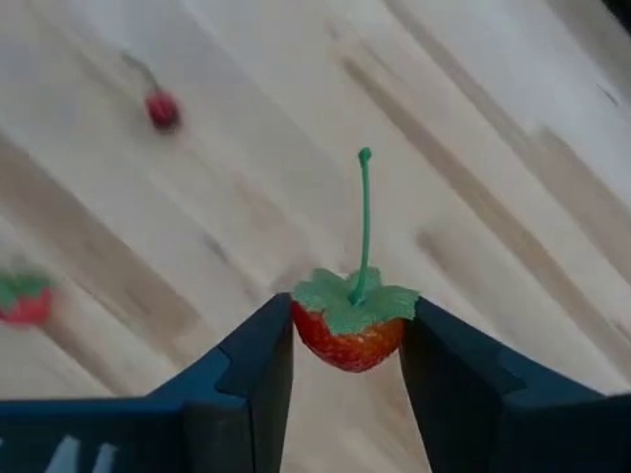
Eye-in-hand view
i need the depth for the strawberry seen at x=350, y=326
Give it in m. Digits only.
0.092

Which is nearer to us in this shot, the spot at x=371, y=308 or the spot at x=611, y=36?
spot at x=371, y=308

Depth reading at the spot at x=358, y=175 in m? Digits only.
0.269

